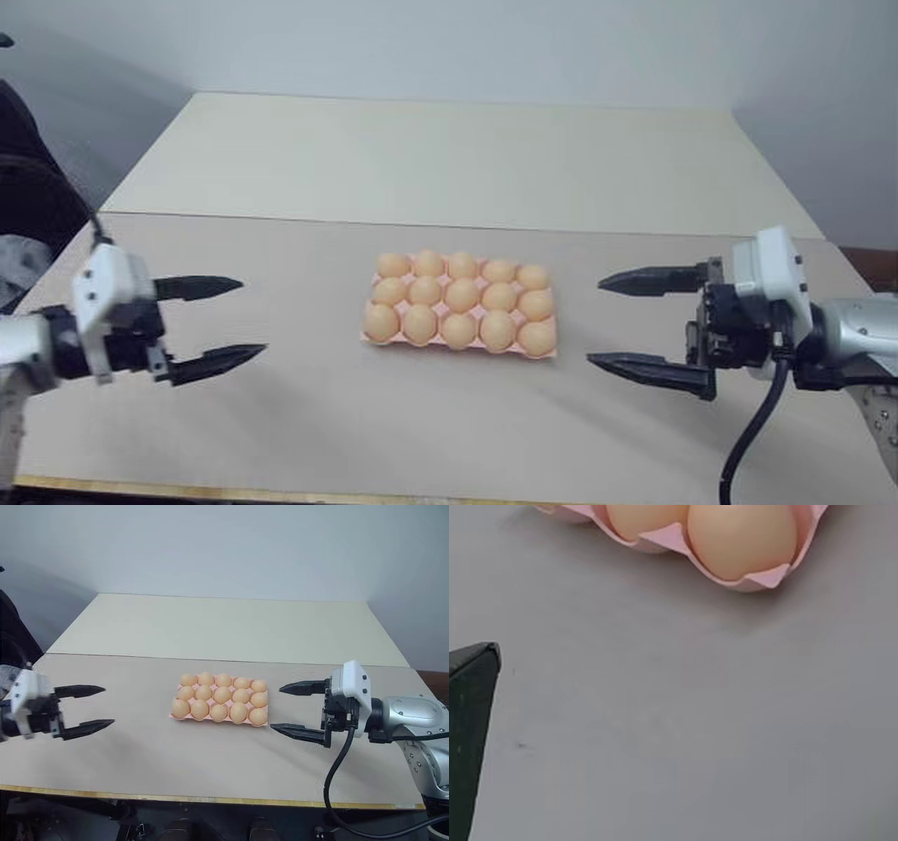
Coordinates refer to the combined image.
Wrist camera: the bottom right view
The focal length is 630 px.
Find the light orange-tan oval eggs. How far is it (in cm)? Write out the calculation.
Pixel: (741, 523)
Edges: (690, 540), (790, 507)
Size in pixels = √((790 − 690)² + (540 − 507)²) = 105 px
Actual size ≈ 3.8 cm
Distance from the camera = focal length × actual size / size in pixels = 630 × 3.8 / 105 = 22.8 cm
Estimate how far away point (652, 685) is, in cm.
22.1
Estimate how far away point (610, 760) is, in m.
0.20
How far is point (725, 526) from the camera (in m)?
0.22
